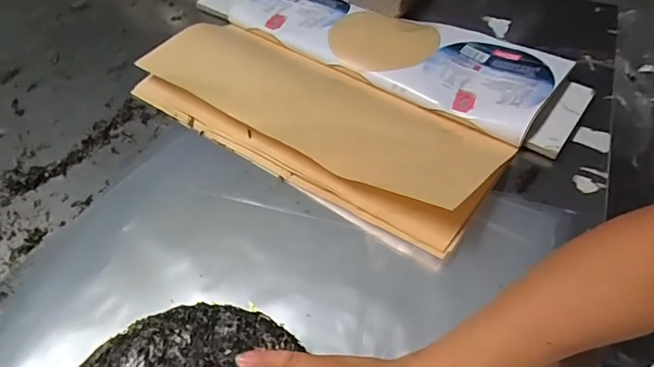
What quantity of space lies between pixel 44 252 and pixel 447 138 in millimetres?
462

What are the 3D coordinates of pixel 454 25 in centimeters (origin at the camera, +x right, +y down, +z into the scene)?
(18.6, -23.0, 66.9)

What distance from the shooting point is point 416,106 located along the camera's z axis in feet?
1.91

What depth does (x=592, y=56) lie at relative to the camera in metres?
0.64

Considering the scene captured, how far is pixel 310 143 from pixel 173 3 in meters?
0.49

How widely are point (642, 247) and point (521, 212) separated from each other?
167 millimetres

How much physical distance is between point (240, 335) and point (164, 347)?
5.9 centimetres

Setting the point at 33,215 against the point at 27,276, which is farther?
the point at 33,215

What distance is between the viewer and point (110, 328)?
0.42 m

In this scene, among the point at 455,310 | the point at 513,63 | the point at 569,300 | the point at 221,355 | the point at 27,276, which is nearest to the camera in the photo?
the point at 569,300

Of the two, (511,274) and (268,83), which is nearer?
(511,274)

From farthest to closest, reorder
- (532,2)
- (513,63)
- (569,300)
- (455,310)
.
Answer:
(532,2)
(513,63)
(455,310)
(569,300)

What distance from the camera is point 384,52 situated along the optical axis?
68.3cm

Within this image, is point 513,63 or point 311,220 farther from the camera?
point 513,63

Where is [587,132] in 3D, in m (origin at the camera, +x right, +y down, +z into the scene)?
(0.310, -0.061, 0.545)

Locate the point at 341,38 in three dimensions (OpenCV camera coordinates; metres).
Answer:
(0.022, -0.216, 0.683)

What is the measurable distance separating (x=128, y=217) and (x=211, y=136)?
0.14m

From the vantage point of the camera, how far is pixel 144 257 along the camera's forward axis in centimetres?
46.0

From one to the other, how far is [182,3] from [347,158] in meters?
0.52

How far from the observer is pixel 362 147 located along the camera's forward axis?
505mm

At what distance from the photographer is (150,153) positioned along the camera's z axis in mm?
564

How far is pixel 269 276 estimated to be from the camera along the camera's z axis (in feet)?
1.43

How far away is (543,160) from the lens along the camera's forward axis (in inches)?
20.83
